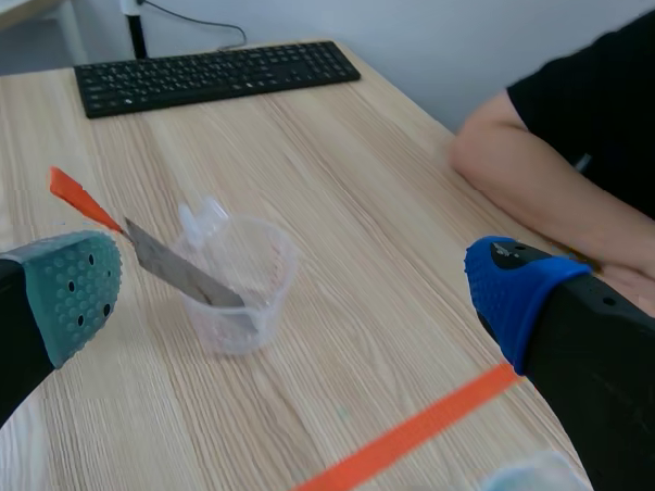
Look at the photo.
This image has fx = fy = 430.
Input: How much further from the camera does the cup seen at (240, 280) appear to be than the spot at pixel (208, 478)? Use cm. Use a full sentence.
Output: The cup seen at (240, 280) sits deeper in the scene than the spot at pixel (208, 478), by 10.4 cm.
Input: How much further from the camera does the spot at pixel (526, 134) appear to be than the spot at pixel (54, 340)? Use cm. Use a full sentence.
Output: The spot at pixel (526, 134) sits deeper in the scene than the spot at pixel (54, 340), by 39.7 cm.
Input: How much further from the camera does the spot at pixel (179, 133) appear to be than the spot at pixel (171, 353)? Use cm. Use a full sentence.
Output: The spot at pixel (179, 133) sits deeper in the scene than the spot at pixel (171, 353), by 19.8 cm.
